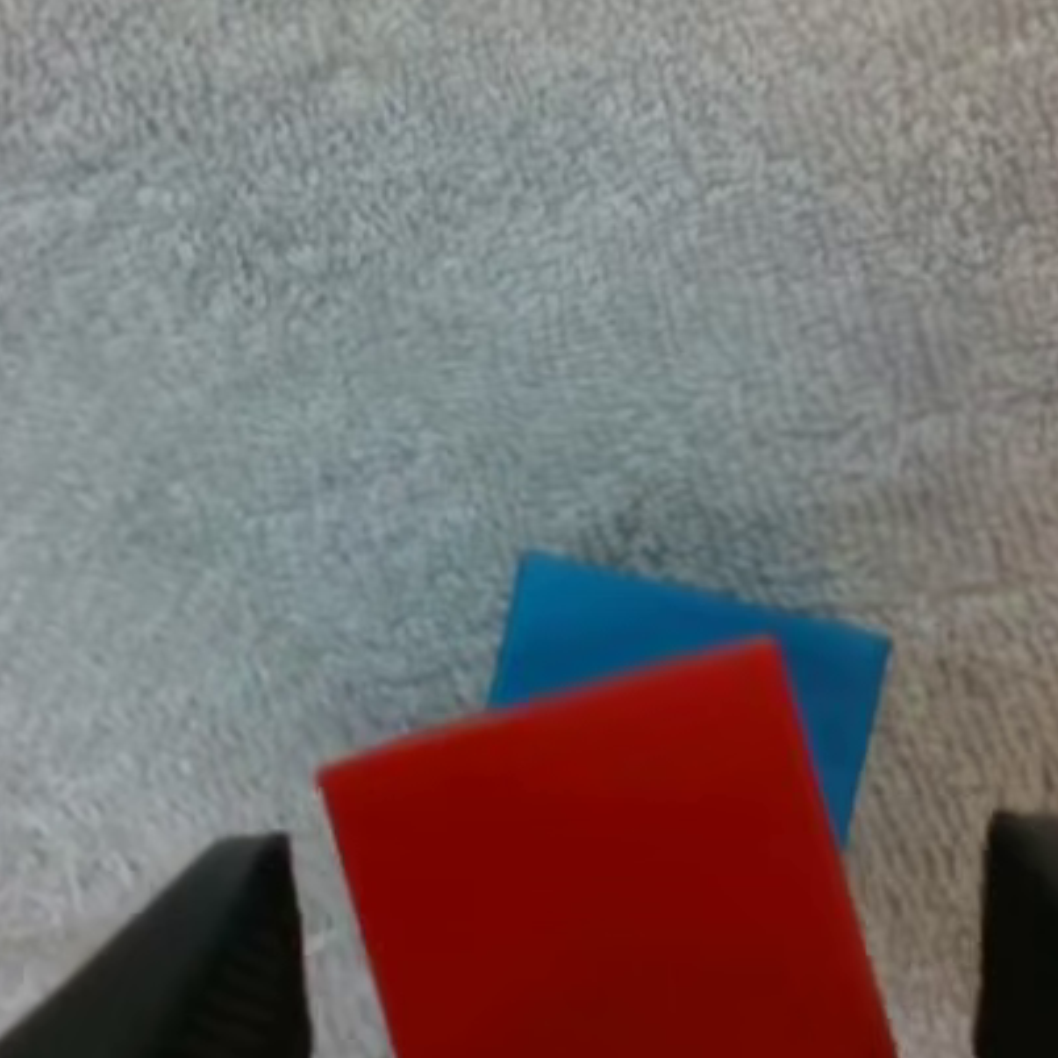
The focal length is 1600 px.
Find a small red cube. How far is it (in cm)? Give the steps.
Position in the image: (609, 919)
Edge pixels: (385, 1009), (843, 879)
Span in pixels = √((843 - 385)² + (1009 - 879)²) = 476 px
Physical span ≈ 3.8 cm
Distance from the camera = focal length · physical span / span in pixels = 1600 · 3.8 / 476 = 12.8 cm
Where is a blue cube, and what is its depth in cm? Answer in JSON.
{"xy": [585, 622], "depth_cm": 16.5}
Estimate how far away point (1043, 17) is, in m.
0.200
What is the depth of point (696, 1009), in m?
0.127
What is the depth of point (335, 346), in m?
0.206
